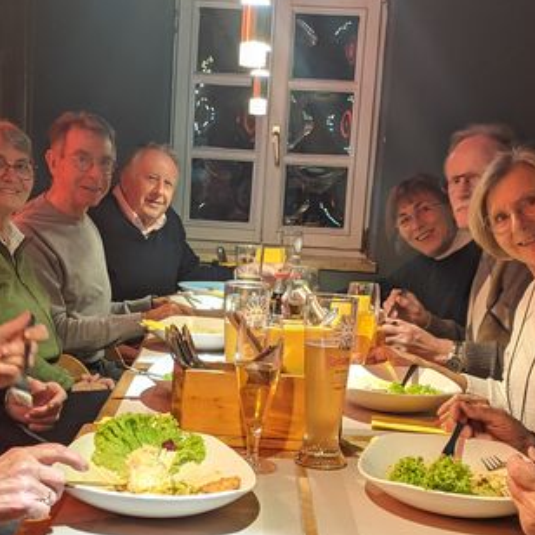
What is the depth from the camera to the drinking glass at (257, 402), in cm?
155.8
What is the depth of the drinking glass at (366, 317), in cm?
254.7
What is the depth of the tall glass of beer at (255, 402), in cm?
155.8
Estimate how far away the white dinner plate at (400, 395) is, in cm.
207.5
